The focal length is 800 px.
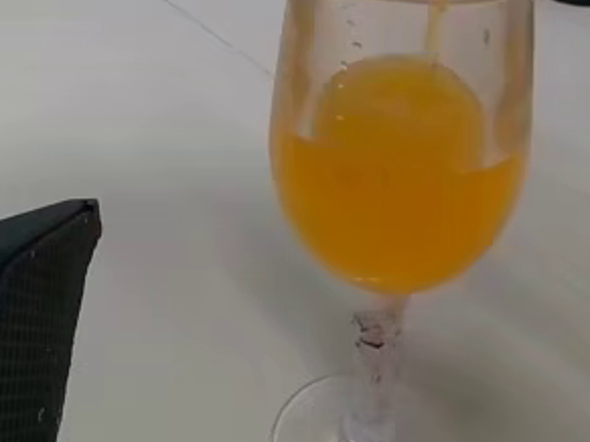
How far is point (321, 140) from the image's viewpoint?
0.196m

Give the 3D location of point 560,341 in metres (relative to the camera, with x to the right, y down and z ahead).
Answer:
(0.103, 0.046, 0.314)

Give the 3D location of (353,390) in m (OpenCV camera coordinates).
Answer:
(0.021, 0.060, 0.294)

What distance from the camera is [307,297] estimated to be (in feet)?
1.091

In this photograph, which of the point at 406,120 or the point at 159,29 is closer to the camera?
the point at 406,120

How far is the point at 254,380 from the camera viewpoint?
297mm

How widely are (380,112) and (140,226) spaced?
0.673 ft

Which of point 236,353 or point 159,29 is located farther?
point 159,29

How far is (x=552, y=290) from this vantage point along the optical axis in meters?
0.337

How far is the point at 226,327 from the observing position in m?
0.318

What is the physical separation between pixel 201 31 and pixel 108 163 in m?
0.178

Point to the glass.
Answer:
[402, 167]

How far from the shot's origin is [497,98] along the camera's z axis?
192mm

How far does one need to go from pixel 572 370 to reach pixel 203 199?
18.2cm

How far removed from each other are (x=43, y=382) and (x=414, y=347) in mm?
241

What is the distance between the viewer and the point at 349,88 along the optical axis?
18.9cm

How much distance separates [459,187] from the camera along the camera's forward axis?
0.642ft
